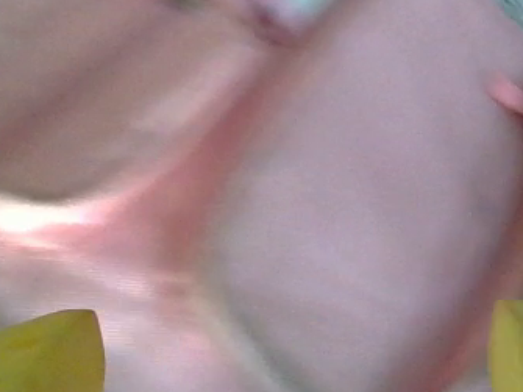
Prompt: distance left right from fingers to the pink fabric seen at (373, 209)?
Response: Right 3.0 centimetres.

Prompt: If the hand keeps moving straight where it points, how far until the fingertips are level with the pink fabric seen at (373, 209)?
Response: 11.3 centimetres.

